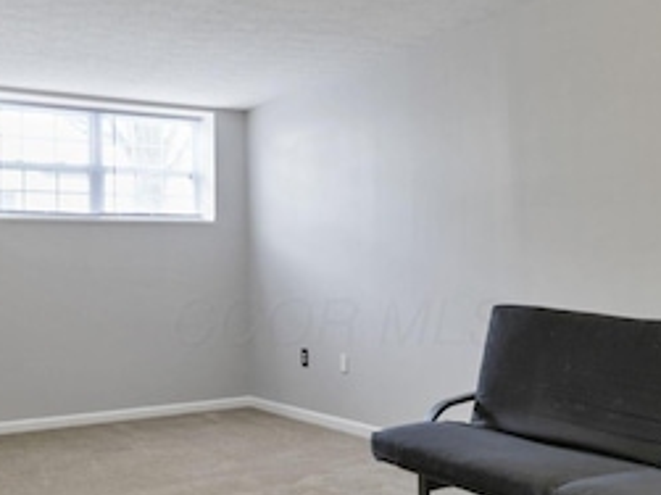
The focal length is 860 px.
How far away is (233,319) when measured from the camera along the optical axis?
634 cm

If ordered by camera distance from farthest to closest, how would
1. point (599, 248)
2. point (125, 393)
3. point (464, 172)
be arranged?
point (125, 393), point (464, 172), point (599, 248)

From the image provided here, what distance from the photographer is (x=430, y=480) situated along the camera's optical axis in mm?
3222

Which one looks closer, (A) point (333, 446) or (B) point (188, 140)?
(A) point (333, 446)

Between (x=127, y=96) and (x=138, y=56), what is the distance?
1.09 meters

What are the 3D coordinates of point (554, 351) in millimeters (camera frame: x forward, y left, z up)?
(3278, -864, -406)

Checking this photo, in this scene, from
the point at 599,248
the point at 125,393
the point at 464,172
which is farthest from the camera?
the point at 125,393

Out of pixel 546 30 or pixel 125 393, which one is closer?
pixel 546 30

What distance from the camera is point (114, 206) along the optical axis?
19.8 ft

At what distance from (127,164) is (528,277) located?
3236mm

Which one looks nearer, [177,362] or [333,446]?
[333,446]

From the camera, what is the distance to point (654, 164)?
11.4 feet

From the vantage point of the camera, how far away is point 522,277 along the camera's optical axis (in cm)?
403

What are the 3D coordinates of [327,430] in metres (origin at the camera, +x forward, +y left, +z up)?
(5.30, 0.01, -1.15)

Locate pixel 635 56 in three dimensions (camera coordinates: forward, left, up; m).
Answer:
(3.55, -1.24, 0.76)

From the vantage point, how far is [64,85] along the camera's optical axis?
5.52 metres

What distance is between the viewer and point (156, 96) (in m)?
5.89

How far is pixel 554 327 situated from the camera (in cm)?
333

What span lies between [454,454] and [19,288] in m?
3.60

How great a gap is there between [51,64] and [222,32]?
117 cm

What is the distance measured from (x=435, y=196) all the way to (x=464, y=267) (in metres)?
0.44

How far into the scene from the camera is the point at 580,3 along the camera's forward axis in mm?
3791

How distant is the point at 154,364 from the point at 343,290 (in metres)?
1.58
